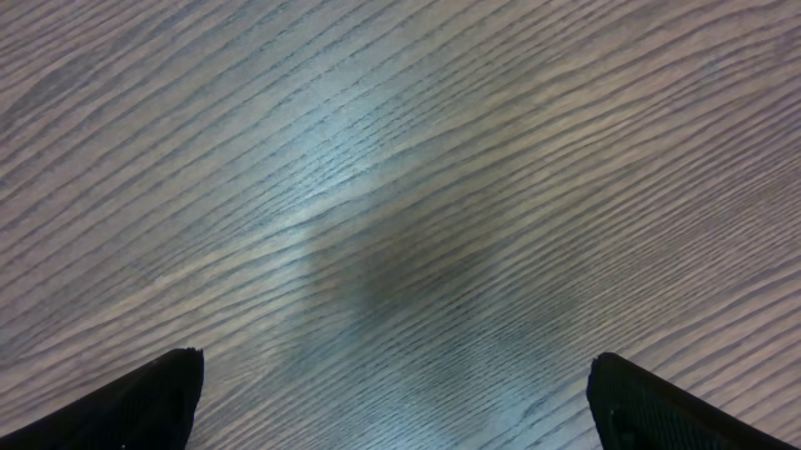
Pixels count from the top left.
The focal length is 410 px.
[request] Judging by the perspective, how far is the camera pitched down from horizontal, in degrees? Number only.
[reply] 84
